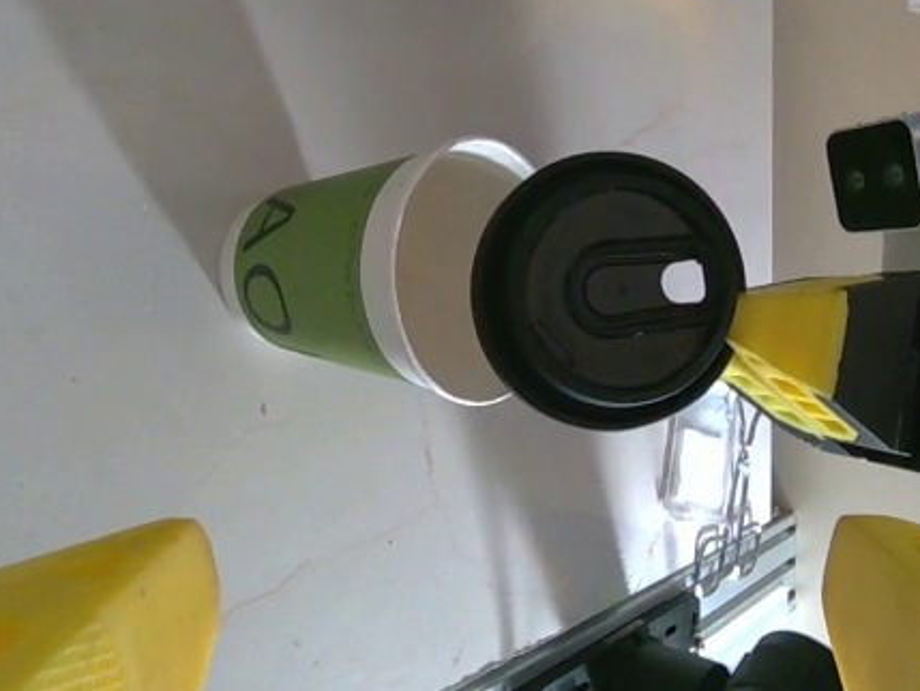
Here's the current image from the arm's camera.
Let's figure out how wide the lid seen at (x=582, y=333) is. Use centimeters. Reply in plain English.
A grasp on the lid seen at (x=582, y=333) requires a jaw opening of about 8.4 centimeters.
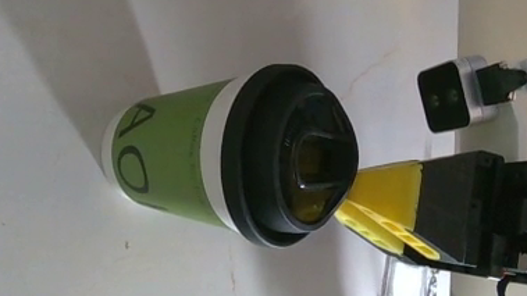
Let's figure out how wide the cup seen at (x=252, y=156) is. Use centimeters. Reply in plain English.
A grasp on the cup seen at (x=252, y=156) requires a jaw opening of about 7.6 centimeters.
